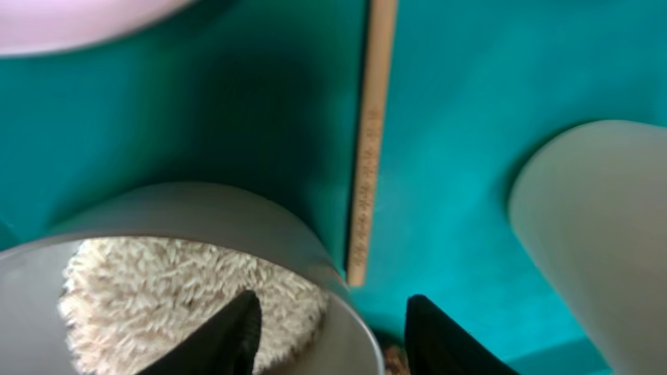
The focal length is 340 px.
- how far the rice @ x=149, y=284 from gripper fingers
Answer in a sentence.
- From the fingertips, the distance to the rice @ x=149, y=284 comes to 2.8 in.
